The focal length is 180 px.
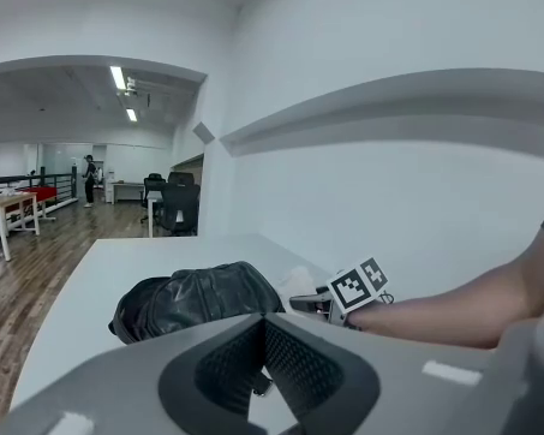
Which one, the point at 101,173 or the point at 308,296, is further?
the point at 101,173

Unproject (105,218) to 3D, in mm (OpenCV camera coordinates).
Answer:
(-3782, -40, 3205)

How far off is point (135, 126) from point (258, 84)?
18.337 ft

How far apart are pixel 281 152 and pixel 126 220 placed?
3948 mm

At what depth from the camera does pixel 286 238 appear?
106.7 cm

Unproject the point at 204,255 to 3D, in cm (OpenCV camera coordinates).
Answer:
(-30.8, 17.3, 78.5)

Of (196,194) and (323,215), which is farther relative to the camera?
(196,194)

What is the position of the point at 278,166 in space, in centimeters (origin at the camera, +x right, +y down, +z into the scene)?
(3.9, -32.7, 113.8)

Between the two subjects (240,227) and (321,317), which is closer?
(321,317)

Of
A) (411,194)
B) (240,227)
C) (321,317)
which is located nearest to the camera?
(321,317)

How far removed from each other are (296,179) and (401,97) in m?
0.632

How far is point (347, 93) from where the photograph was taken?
0.588 metres

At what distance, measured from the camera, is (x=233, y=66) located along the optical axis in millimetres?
1433

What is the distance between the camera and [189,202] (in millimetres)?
2235

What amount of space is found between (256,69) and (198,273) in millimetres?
1357

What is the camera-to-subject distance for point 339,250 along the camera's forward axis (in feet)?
2.544

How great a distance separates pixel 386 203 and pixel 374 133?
11.13 inches

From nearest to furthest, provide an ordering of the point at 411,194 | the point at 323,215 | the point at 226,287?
the point at 226,287 → the point at 411,194 → the point at 323,215

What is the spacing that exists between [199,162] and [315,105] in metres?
2.570

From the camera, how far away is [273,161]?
1176 mm

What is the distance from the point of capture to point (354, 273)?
275 mm

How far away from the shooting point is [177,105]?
4169 mm

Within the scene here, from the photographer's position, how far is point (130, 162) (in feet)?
14.838
